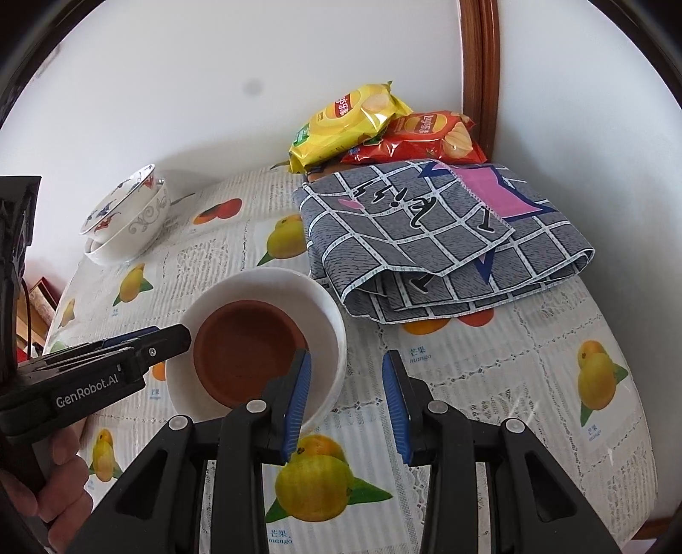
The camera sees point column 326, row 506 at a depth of 5 in.
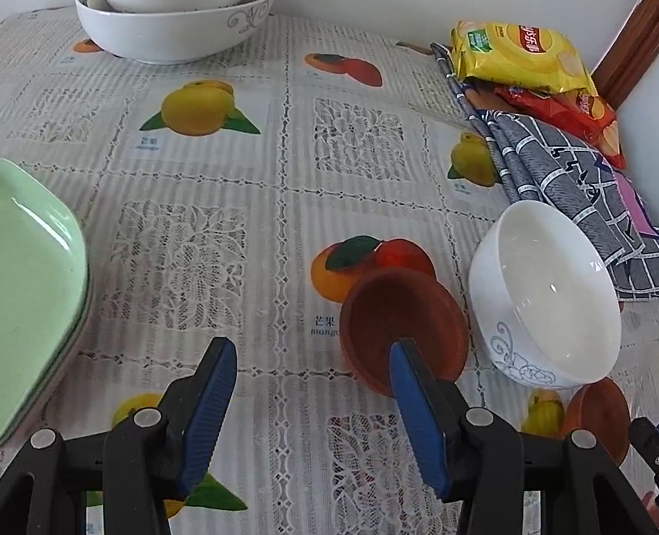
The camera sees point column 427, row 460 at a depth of 3 in.
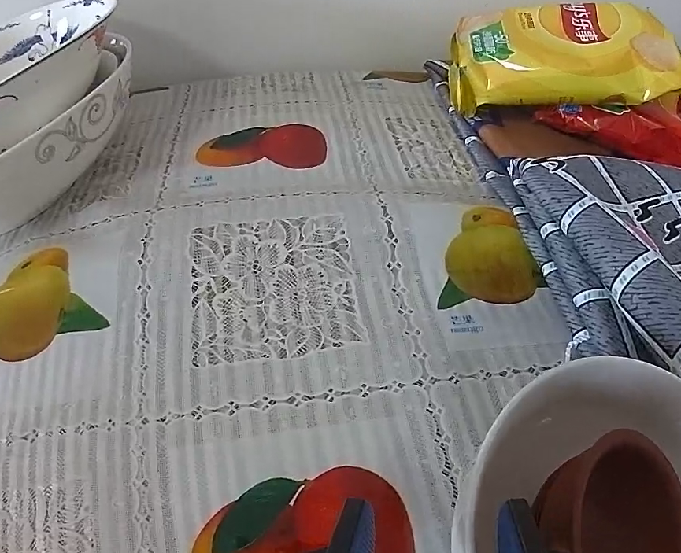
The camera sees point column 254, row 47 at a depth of 15 in.
